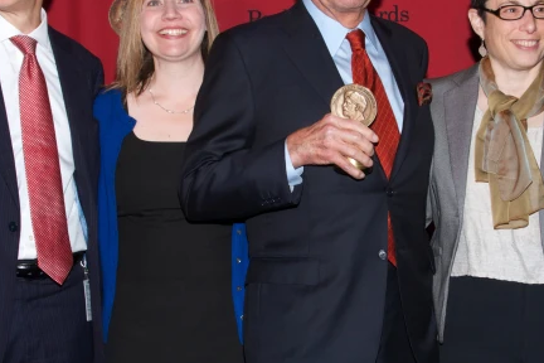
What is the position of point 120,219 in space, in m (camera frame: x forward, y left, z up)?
(3.00, 0.47, -0.12)

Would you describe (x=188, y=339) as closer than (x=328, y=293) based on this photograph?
No

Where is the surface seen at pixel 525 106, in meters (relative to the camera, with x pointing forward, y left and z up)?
(2.66, -0.72, 0.21)

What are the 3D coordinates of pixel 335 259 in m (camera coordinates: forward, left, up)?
(2.50, -0.17, -0.20)

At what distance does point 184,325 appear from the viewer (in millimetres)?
2941

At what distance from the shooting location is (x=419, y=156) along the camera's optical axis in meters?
2.66

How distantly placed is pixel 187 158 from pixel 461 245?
2.62 ft

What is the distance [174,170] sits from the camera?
294 centimetres

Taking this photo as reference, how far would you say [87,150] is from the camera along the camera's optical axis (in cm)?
290

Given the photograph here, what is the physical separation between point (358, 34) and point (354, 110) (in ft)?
1.31

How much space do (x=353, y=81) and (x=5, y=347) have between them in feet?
3.87

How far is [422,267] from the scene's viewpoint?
8.60ft

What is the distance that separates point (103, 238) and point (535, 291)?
1.31 meters

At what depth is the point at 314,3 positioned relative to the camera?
2682 millimetres

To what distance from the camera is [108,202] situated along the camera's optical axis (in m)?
2.98

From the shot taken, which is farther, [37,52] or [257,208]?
[37,52]

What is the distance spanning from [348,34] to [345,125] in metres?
0.49

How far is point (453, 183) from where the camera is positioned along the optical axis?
267 cm

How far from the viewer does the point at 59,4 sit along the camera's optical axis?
4145 mm

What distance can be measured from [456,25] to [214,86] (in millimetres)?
1780
